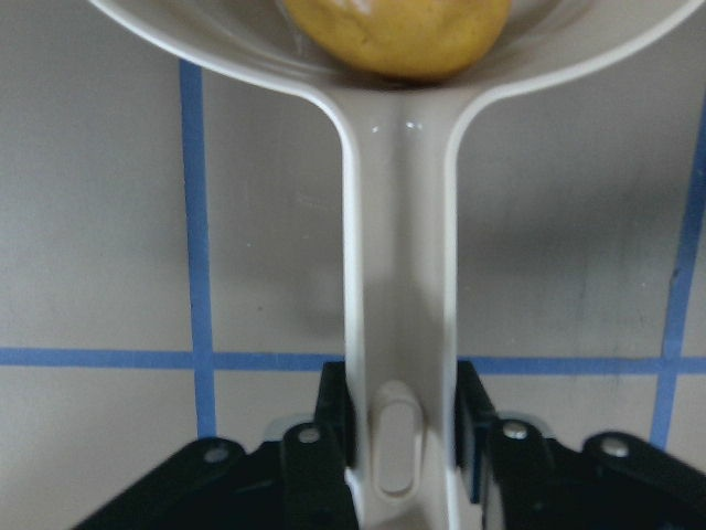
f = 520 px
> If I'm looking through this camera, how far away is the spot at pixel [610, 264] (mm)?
It's roughly 256 millimeters from the lens.
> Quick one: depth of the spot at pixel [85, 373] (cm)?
Roughly 26.2 centimeters.
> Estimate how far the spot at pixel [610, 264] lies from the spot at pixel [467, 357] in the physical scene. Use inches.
They're about 3.3 inches apart.
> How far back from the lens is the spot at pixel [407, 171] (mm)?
Roughly 147 millimeters from the viewpoint.
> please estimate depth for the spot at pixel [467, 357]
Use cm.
Depth: 26.5 centimeters.
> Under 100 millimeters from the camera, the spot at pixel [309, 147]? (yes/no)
no
